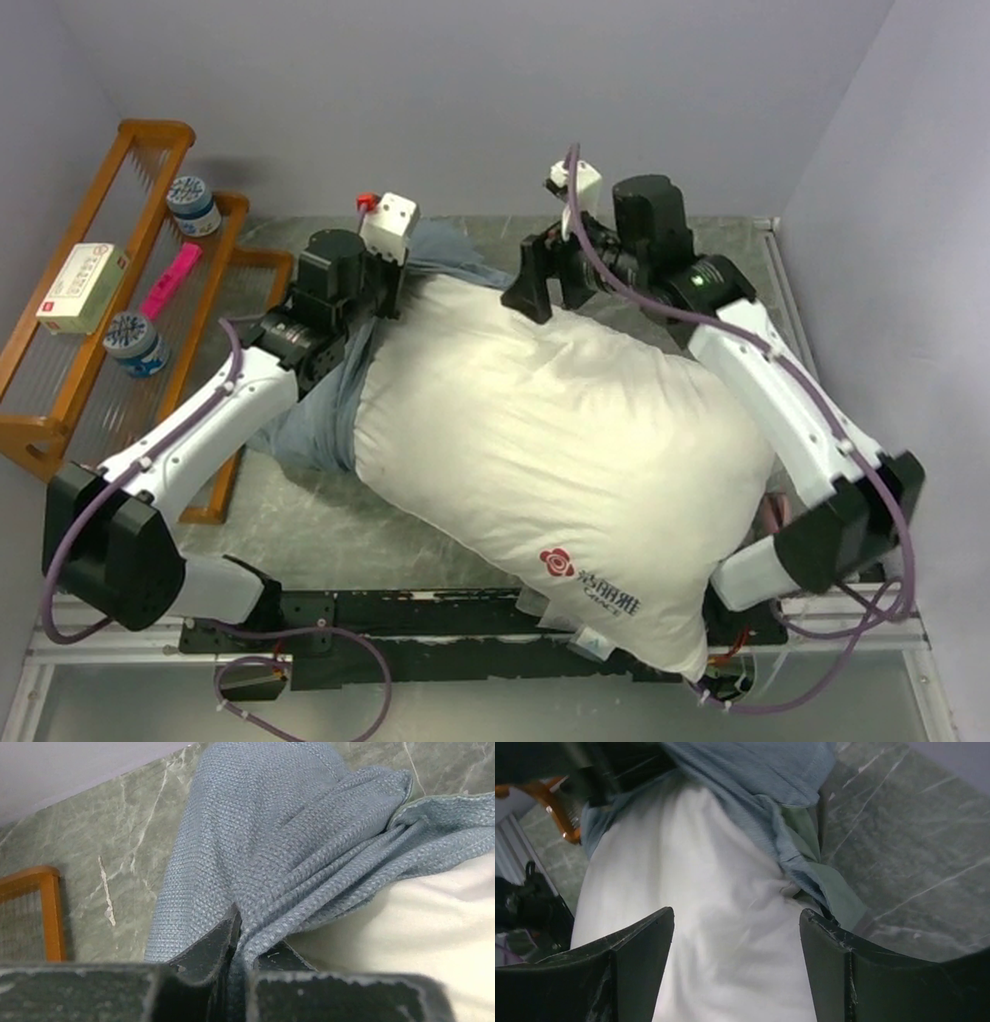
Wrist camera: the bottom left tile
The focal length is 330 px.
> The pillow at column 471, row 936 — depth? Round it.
12 centimeters
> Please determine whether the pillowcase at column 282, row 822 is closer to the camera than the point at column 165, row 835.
yes
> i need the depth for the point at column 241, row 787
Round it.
17 centimeters
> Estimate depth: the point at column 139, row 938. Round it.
41 centimeters
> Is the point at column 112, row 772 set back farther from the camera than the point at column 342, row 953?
yes
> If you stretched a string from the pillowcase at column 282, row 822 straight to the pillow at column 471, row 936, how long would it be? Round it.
9 centimeters
